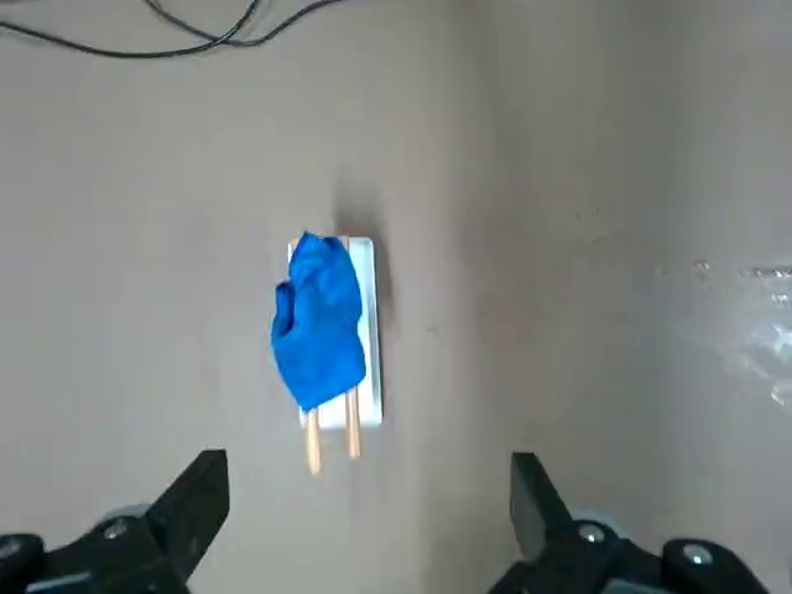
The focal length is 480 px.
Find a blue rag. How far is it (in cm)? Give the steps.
Position in the image: (317, 347)
Edges: (310, 234), (321, 404)
Apparent span = √((321 - 310)² + (404 - 234)²) = 170 px
Physical span ≈ 16.3 cm
Depth = focal length × physical span / apparent span = 480 × 16.3 / 170 = 46.0 cm
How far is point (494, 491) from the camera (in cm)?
63.7
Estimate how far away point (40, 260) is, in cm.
61.0
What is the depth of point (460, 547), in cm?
64.4
